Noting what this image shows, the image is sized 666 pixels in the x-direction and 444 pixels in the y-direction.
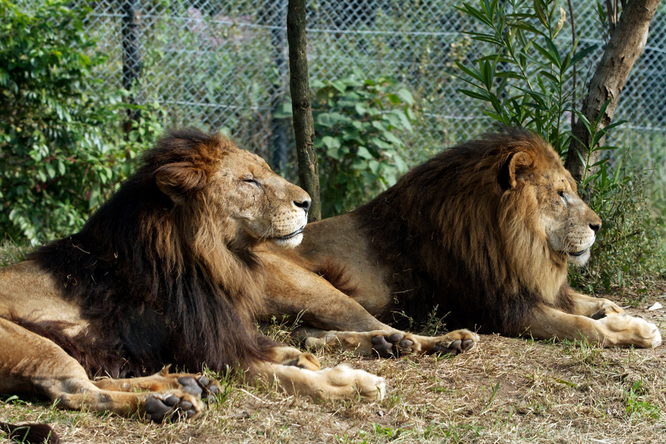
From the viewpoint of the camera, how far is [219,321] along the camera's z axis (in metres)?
6.14

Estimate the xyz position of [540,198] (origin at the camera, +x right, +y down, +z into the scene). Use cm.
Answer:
(123, -14, 763)

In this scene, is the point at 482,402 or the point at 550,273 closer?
the point at 482,402

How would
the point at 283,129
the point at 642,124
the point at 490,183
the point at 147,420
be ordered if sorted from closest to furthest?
the point at 147,420 < the point at 490,183 < the point at 283,129 < the point at 642,124

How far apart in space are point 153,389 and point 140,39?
9217 millimetres

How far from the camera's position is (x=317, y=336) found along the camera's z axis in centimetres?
761

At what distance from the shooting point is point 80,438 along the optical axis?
16.0 feet

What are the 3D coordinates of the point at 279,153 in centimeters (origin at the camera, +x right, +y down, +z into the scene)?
(-61, -79, 1495)

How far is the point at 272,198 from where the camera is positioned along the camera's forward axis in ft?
21.2

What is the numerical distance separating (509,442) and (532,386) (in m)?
1.11

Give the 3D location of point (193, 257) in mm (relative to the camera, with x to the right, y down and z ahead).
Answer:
(-661, 168, 6121)

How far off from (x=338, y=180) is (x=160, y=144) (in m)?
8.16

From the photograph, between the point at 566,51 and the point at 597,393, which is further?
the point at 566,51

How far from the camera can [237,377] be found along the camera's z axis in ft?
19.9

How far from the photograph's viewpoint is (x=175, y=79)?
14562mm

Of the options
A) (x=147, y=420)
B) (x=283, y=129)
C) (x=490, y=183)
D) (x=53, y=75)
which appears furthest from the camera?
(x=283, y=129)

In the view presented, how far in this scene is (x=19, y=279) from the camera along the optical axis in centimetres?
607

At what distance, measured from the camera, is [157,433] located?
4973 millimetres

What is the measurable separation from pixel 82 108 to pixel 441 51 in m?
5.18

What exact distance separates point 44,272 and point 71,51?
21.6ft

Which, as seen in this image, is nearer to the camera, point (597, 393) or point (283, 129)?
point (597, 393)

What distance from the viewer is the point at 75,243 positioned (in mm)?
6359

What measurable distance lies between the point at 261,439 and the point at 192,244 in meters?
1.34
